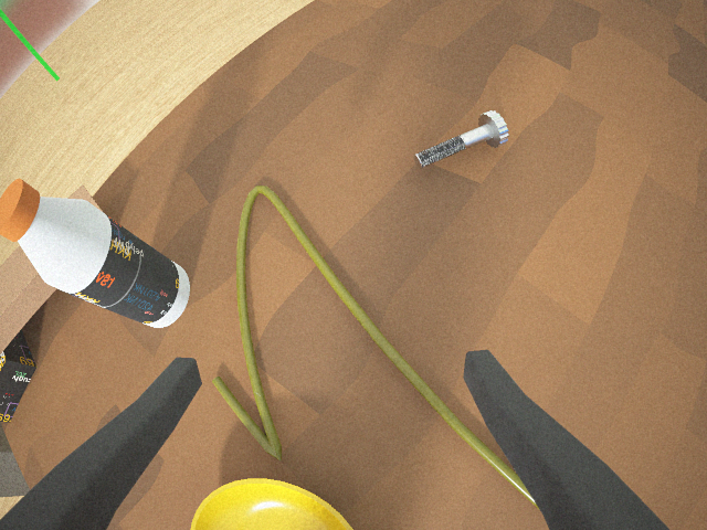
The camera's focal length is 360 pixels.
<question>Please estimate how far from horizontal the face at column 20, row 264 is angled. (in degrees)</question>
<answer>~13 deg</answer>
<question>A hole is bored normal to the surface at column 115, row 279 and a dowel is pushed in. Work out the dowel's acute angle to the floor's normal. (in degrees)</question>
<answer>~90 deg</answer>
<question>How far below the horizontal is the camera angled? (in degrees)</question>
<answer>~67 deg</answer>
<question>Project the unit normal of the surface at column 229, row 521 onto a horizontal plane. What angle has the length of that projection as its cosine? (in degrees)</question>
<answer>~52 deg</answer>
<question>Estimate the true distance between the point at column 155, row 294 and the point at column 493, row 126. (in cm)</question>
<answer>~27 centimeters</answer>
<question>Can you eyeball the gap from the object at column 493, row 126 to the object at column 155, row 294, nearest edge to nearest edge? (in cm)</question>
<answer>~19 centimeters</answer>
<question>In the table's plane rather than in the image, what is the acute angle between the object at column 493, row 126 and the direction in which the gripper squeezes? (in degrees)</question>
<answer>~23 deg</answer>
